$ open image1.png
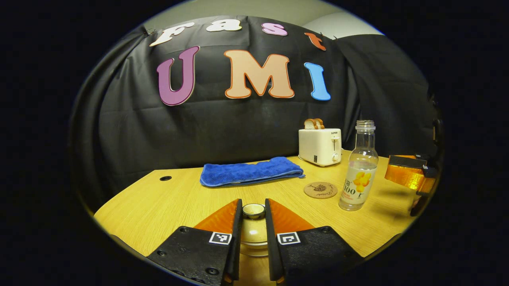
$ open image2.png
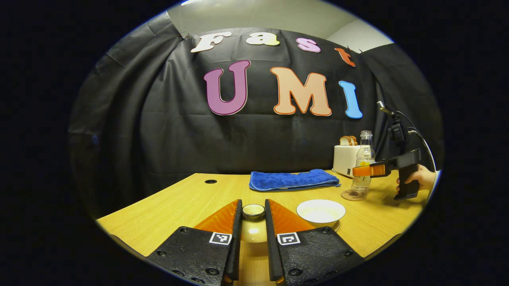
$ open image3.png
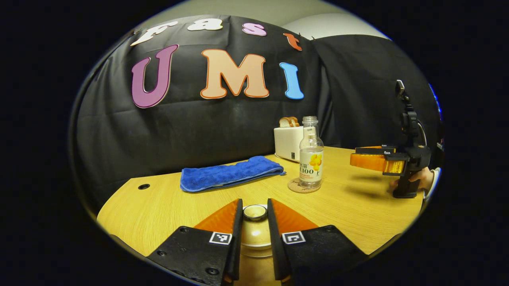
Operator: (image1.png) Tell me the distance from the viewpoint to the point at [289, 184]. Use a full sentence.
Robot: The point at [289, 184] lies at roughly 35.1 cm from the camera.
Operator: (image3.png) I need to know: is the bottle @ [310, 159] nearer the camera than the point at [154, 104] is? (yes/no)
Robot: yes
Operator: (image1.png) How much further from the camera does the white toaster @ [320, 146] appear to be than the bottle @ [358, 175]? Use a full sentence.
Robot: The depth gap between the bottle @ [358, 175] and the farther white toaster @ [320, 146] is 29.2 cm.
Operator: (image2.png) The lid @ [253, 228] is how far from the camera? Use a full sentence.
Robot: The distance from the camera to the lid @ [253, 228] is 10.0 cm.
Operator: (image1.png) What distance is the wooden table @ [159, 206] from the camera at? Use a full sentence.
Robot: The range from the camera to the wooden table @ [159, 206] is 22.0 cm.
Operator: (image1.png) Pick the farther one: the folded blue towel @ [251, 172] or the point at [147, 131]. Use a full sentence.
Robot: Of the folded blue towel @ [251, 172] and the point at [147, 131], the one farther from the camera is the point at [147, 131].
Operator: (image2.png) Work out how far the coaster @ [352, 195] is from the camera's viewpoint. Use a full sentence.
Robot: Along the camera's viewing axis, the coaster @ [352, 195] is 27.5 cm out.
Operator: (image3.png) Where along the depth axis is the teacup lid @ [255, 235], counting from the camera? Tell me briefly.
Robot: The depth of the teacup lid @ [255, 235] is 9.6 cm.
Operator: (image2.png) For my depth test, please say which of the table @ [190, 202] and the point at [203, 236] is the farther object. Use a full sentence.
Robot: Between the table @ [190, 202] and the point at [203, 236], the greater distance from the camera belongs to the table @ [190, 202].
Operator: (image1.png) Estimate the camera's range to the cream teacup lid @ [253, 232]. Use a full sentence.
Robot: Seen from the camera, the cream teacup lid @ [253, 232] lies at a depth of 9.9 cm.
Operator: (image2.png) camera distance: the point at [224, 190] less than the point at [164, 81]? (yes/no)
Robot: yes
